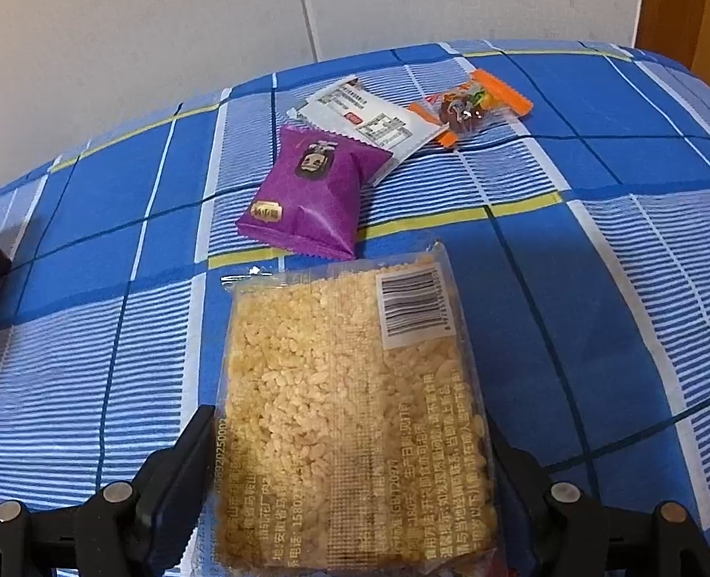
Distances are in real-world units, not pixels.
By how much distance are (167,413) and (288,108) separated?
195mm

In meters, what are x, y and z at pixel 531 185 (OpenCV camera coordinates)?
(0.084, -0.049, 0.177)

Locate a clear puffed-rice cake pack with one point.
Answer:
[342,415]

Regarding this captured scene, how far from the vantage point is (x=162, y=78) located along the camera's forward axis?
0.297 meters

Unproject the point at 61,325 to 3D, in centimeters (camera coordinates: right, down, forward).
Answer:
(-14.9, 1.8, 16.8)

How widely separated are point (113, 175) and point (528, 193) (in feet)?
0.844

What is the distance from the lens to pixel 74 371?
15.1 centimetres

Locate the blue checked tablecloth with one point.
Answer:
(680, 269)

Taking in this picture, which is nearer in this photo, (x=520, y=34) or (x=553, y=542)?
(x=553, y=542)

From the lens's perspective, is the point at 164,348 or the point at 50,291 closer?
the point at 164,348

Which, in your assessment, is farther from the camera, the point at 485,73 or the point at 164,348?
the point at 485,73

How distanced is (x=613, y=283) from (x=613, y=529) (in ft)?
0.349

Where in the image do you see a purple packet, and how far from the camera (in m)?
[316, 193], 0.157 m

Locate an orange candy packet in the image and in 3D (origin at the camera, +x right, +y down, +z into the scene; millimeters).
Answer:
(471,106), at (62, -95, 192)

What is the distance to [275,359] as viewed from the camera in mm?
113

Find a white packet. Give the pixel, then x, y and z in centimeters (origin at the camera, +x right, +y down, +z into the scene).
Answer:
(382,126), at (1.5, -8.4, 19.9)

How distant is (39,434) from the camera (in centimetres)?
13.3

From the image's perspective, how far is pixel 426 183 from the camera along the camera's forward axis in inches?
7.32

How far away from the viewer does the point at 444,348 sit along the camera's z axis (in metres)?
0.106

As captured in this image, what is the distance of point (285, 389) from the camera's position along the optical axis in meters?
0.106

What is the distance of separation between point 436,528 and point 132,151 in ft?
0.962

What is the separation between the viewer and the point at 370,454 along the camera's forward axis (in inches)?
3.62
